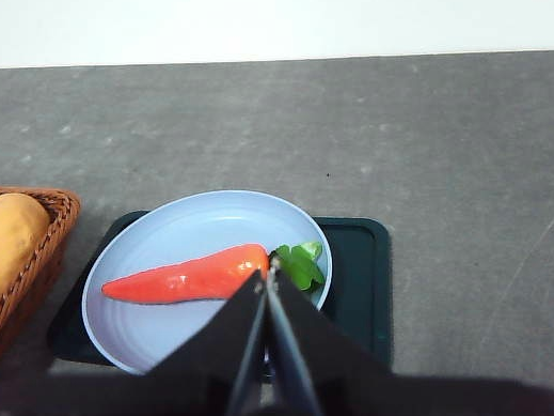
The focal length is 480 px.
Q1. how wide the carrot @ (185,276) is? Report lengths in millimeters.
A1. 30 millimeters

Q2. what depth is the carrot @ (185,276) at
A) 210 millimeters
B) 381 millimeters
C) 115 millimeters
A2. B

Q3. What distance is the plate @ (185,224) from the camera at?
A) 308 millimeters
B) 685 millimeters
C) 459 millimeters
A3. C

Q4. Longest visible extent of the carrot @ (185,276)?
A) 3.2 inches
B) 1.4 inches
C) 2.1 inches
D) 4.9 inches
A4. D

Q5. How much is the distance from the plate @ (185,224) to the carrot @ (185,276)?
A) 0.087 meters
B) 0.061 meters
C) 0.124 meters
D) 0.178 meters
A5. A

